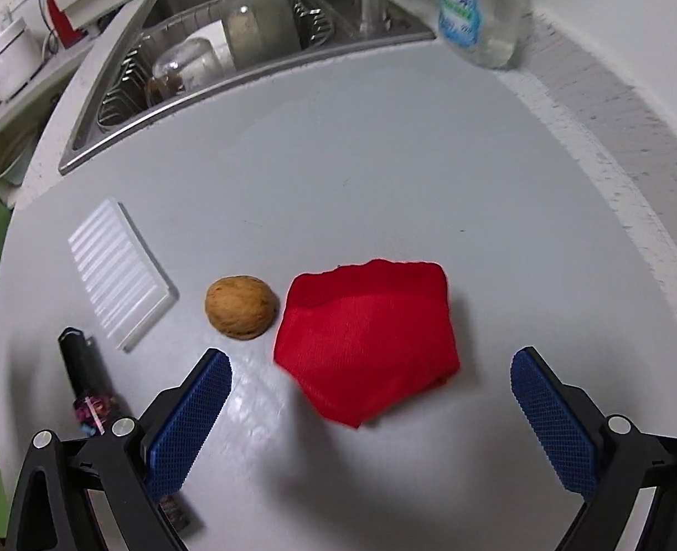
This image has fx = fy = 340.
Operator: Tell me the distance from the viewpoint to the crumpled red wrapper at x=371, y=335.
A) 9.7 in
B) 4.4 in
C) 21.3 in
Robot: B)
Operator: Going by depth from the camera, is pixel x=541, y=335 the nearer one relative to pixel x=433, y=285?
A) Yes
B) No
Robot: B)
Operator: Where along the depth axis is the brown walnut at x=241, y=307, counting from the camera?
A) 12.0 in
B) 6.0 in
Robot: B)
